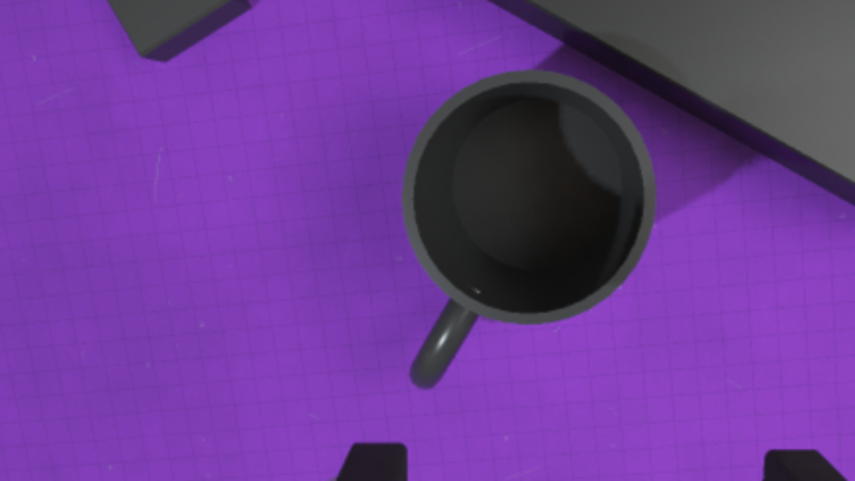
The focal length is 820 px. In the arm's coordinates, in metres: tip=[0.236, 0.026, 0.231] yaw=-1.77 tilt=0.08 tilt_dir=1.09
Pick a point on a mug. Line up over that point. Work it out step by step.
Mug: pixel (523, 206)
Spot straight below the gripper: (572, 304)
Offset right in the image ≈ -0.017 m
Offset up in the image ≈ 0.035 m
Image right, in the arm's axes = (cos(yaw), sin(yaw)) = (cos(-1.77), sin(-1.77)) = (-0.198, -0.980)
Image up, in the arm's axes = (-sin(yaw), cos(yaw)) = (0.980, -0.198)
Move = offset right · image right + offset up · image up = -0.017 · (-0.198, -0.980) + 0.035 · (0.980, -0.198) = (0.038, 0.010) m
New position = tip + move = (0.236, 0.026) + (0.038, 0.010) = (0.274, 0.036) m
Length of the move = √(0.038² + 0.010²) = 0.039 m
Lined up before the move (within 0.02 m)? 0.039 ≥ 0.02, so no
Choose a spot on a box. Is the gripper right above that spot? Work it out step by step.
Box: pixel (788, 24)
Spot straight below the gripper: (572, 304)
Offset right in the image ≈ 0.057 m
Offset up in the image ≈ 0.090 m
Image right, in the arm's axes = (cos(yaw), sin(yaw)) = (cos(-1.77), sin(-1.77)) = (-0.198, -0.980)
Image up, in the arm's axes = (-sin(yaw), cos(yaw)) = (0.980, -0.198)
Move = offset right · image right + offset up · image up = 0.057 · (-0.198, -0.980) + 0.090 · (0.980, -0.198) = (0.077, -0.074) m
New position = tip + move = (0.236, 0.026) + (0.077, -0.074) = (0.313, -0.048) m
Length of the move = √(0.077² + (-0.074)²) = 0.107 m
Lined up (within 0.02 m)? 0.107 ≥ 0.02, so no
